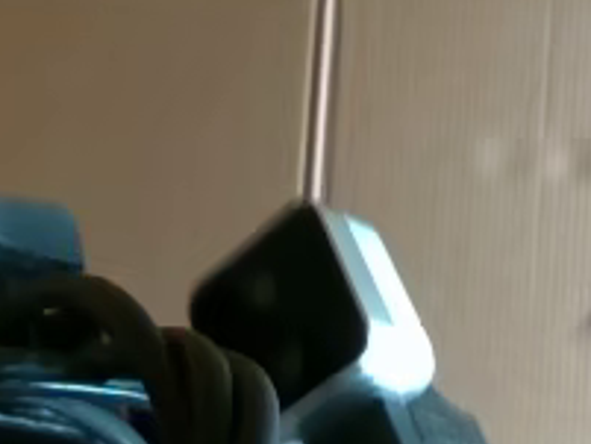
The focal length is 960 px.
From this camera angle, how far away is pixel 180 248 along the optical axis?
2.736ft

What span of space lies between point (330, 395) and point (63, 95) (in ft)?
2.30

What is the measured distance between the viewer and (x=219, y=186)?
2.731ft

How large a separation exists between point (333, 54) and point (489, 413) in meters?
0.33

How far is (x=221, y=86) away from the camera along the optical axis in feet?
2.73

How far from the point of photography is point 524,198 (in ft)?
2.66

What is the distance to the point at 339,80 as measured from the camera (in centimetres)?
82.6

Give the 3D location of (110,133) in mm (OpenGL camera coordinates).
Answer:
(-165, 78, -840)

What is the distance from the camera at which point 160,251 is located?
83.5cm

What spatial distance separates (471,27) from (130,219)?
33.6 centimetres

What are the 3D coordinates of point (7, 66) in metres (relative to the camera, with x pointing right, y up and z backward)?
(-0.261, 0.141, -0.846)

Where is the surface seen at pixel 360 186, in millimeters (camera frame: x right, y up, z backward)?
(54, 30, -823)

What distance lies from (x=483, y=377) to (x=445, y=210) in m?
0.14

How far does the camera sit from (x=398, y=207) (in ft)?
2.69

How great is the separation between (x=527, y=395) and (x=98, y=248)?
15.18 inches

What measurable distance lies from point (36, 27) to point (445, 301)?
0.43 metres

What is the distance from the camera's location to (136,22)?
2.757 feet

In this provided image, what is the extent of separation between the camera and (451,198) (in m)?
0.82
